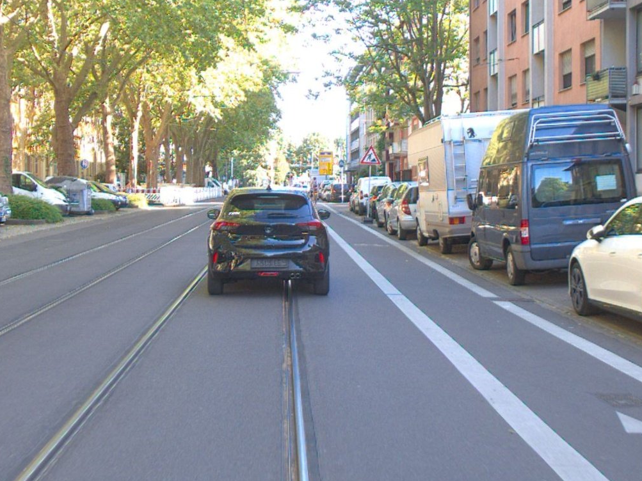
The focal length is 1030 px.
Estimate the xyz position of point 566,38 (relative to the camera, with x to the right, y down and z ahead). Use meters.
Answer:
(9.28, -7.31, 38.97)

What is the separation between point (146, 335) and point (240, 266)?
10.1 feet

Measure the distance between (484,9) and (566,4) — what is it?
14.4 meters

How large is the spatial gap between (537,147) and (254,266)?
5.24 metres

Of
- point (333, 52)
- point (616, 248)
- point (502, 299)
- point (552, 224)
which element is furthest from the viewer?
point (333, 52)

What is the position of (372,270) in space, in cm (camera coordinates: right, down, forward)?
(90, 52, 1842)

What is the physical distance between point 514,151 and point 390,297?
3942 millimetres

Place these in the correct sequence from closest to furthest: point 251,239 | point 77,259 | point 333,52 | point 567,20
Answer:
point 251,239 → point 77,259 → point 567,20 → point 333,52

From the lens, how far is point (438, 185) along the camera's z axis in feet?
76.3

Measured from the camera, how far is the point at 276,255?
13.5 meters

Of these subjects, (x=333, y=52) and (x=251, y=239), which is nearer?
(x=251, y=239)

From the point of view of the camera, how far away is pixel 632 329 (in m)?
11.4

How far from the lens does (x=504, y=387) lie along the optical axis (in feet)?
26.2

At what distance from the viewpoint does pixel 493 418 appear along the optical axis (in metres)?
6.93

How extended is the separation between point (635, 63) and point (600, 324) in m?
21.5

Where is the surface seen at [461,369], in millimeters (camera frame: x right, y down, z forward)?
(1165, 1021, 8702)

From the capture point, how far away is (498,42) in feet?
162

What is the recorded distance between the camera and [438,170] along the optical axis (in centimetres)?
2331

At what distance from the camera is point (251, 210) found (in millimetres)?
13721

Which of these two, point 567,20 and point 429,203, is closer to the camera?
point 429,203

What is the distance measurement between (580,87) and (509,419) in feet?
105

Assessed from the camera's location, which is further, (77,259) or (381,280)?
(77,259)

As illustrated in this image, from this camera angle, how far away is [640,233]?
11.2 m
